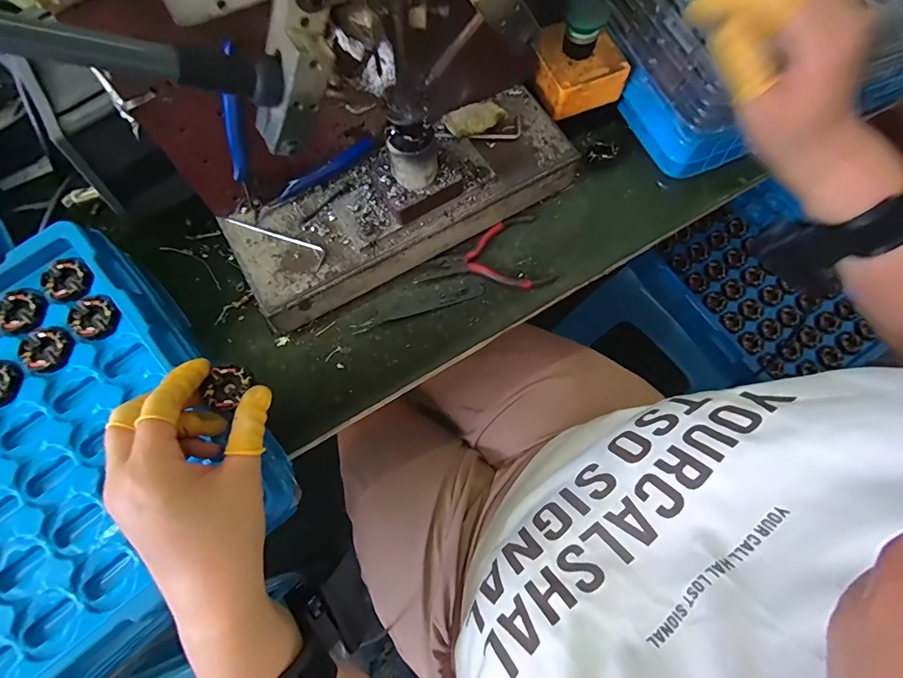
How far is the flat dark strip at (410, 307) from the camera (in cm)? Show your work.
Edges: (351, 326), (484, 287)
Actual size ≈ 12.2 cm
Size in the image = √((484 - 351)² + (326 - 287)²) = 139 px
Focal length ≈ 440 px
Distance from the camera = focal length · actual size / size in the image = 440 · 12.2 / 139 = 38.6 cm
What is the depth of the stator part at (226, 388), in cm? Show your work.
Edges: (201, 385), (253, 385)
Actual size ≈ 3.4 cm
Size in the image = 253 - 201 = 52 px
Distance from the camera = focal length · actual size / size in the image = 440 · 3.4 / 52 = 28.8 cm
